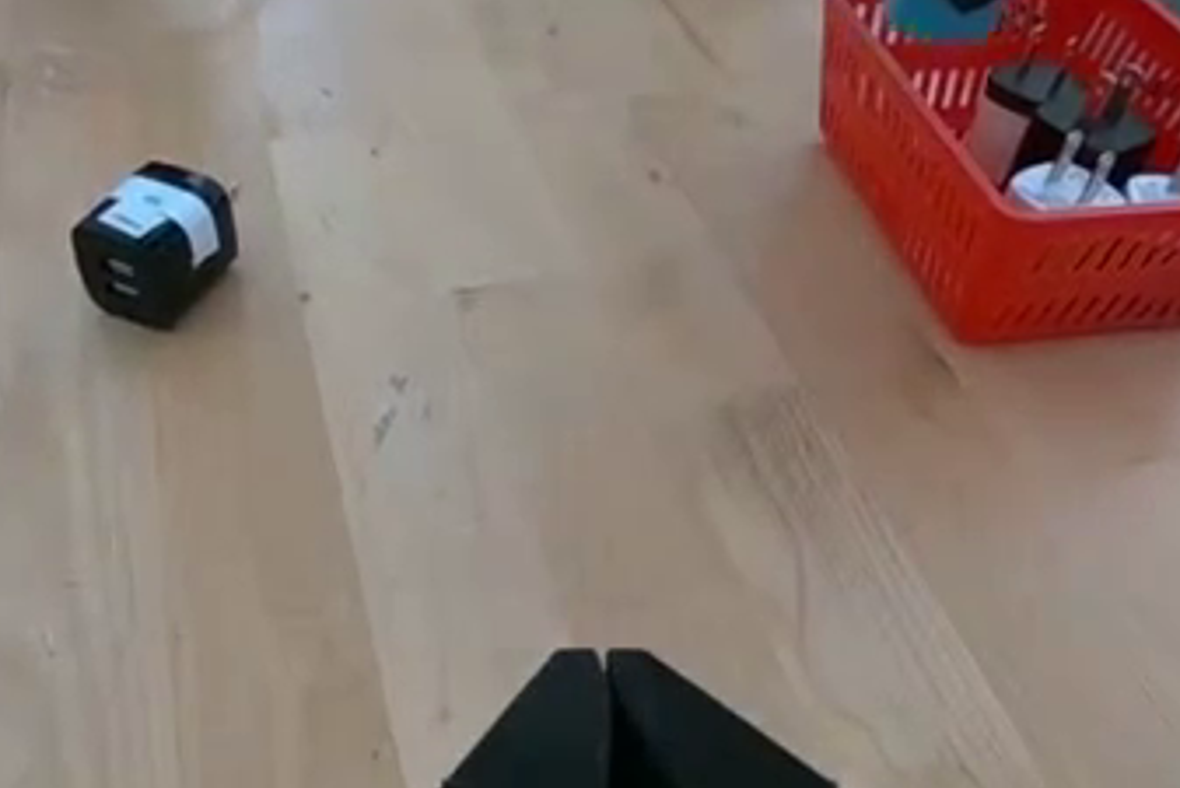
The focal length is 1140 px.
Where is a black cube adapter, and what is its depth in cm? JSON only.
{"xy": [152, 243], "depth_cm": 32.4}
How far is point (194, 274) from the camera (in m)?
0.339
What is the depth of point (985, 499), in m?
0.308
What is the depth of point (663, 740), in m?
0.081
